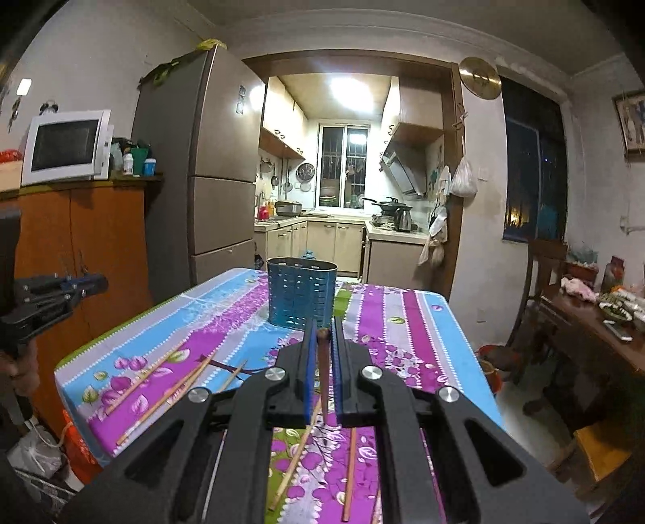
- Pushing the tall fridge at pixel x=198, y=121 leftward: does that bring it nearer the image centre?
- No.
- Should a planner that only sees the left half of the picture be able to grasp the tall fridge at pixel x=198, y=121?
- Yes.
